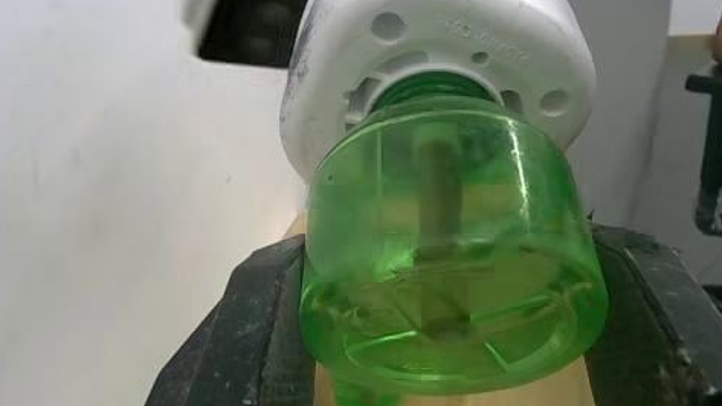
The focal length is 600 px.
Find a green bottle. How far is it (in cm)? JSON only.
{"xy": [449, 263], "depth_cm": 7.5}
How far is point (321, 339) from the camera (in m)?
0.08
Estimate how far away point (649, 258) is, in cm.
8.0
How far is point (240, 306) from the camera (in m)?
0.08
